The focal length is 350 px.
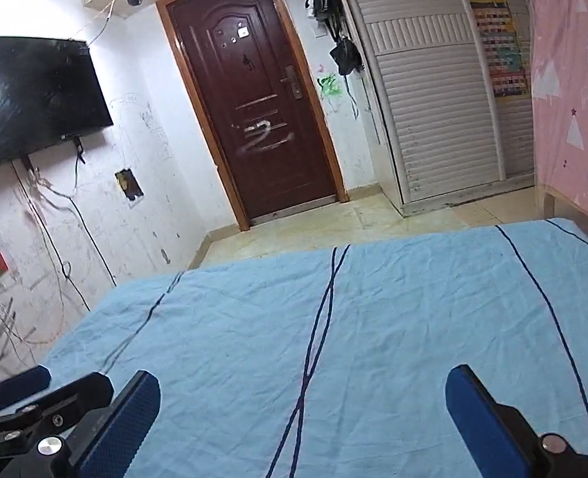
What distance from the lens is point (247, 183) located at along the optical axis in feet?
8.970

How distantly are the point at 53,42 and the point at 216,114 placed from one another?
1466 millimetres

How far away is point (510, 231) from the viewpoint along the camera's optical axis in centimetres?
28.1

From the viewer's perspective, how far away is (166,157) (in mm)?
2437

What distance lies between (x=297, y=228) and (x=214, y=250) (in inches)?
26.84

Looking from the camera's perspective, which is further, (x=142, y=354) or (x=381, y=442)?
(x=142, y=354)

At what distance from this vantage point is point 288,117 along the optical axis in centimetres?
253.1

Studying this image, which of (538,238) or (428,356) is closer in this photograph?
(428,356)

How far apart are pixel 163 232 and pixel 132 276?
1.802 ft

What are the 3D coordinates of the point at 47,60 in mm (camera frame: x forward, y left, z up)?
(1112, 1098, 840)

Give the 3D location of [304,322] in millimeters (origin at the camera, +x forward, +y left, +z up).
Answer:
(263, -8, -65)

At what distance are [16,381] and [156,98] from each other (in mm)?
2663

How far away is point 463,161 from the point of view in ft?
6.587

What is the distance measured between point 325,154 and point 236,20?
1282mm

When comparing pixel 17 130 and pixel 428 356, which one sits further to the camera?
pixel 17 130

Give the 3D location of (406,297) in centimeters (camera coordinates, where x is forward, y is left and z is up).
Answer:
(25.2, -8.6, -4.4)

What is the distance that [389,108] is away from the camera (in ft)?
6.185

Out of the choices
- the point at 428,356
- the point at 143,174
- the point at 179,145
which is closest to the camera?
the point at 428,356

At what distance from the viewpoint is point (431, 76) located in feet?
5.897

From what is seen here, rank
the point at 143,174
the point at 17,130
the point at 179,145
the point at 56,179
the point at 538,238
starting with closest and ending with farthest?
the point at 538,238 → the point at 17,130 → the point at 56,179 → the point at 143,174 → the point at 179,145

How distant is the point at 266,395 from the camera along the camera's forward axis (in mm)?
204

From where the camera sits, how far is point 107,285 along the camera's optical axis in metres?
1.399

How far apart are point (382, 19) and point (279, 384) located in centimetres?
206.9
